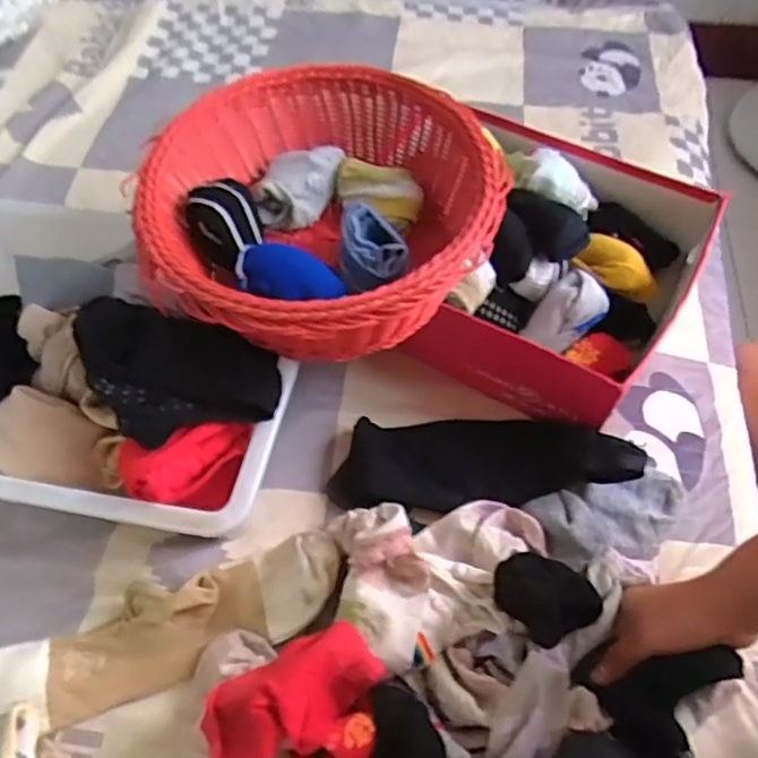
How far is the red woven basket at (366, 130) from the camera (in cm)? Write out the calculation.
Opposite edges: (132, 212), (504, 212)
Actual span ≈ 30.7 cm
Span in the image = 504 - 132 = 372 px
Focal length ≈ 670 px
Distance = focal length × actual span / span in the image = 670 × 30.7 / 372 = 55.3 cm
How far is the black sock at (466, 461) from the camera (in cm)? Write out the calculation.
Opposite edges: (338, 467), (643, 471)
Actual span ≈ 26.6 cm
Span in the image = √((643 - 338)² + (471 - 467)²) = 305 px
Distance = focal length × actual span / span in the image = 670 × 26.6 / 305 = 58.4 cm
